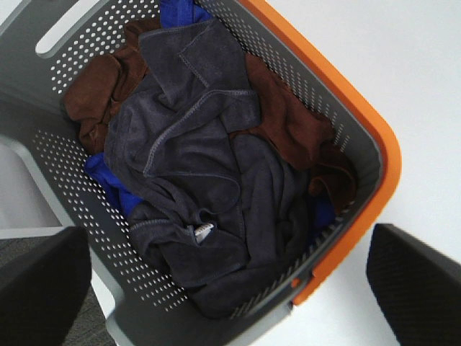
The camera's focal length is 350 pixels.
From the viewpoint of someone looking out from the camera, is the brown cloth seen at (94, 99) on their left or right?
left
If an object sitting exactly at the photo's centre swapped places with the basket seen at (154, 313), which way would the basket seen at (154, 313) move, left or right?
right
